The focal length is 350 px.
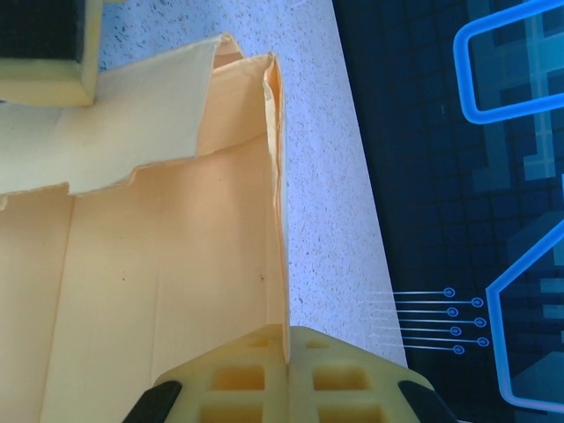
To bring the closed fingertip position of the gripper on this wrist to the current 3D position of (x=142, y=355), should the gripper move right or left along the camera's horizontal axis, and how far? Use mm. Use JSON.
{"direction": "left", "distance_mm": 57}

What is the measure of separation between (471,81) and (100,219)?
49.4cm

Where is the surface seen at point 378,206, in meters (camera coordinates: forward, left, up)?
(0.576, -0.159, 0.014)

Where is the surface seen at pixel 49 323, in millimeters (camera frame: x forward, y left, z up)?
(142, 97, -45)

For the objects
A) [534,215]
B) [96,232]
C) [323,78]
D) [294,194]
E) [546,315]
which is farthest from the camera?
[546,315]

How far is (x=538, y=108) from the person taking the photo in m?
0.441

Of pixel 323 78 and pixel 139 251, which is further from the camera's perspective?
pixel 323 78

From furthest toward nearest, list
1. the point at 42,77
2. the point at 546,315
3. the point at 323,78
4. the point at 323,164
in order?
the point at 546,315
the point at 323,78
the point at 323,164
the point at 42,77

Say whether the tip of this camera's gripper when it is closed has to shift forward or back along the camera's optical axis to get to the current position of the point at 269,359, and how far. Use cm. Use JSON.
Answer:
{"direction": "back", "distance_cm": 2.1}

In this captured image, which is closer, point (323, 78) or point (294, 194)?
point (294, 194)

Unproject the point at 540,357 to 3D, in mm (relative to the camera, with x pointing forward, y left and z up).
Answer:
(533, -402, -222)

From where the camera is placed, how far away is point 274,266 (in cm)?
13.2

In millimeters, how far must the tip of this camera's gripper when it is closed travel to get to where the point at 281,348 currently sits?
17

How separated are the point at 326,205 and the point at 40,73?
348 mm

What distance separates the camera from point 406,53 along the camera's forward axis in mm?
489

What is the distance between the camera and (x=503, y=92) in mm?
452

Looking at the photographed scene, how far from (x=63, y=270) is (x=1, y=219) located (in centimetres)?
3.1

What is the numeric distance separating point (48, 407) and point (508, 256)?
1.872 feet

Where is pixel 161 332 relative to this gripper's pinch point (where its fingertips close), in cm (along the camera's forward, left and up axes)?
(4.4, 5.0, -1.2)

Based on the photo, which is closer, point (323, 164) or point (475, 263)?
point (323, 164)

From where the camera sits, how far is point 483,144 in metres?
0.481

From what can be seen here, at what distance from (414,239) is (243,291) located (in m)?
0.491

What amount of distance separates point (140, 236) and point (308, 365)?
0.106m

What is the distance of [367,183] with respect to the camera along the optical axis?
1.755 feet

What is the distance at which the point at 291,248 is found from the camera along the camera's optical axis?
31.6 cm

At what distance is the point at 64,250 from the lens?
0.151m

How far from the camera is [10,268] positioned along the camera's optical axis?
13.2 cm
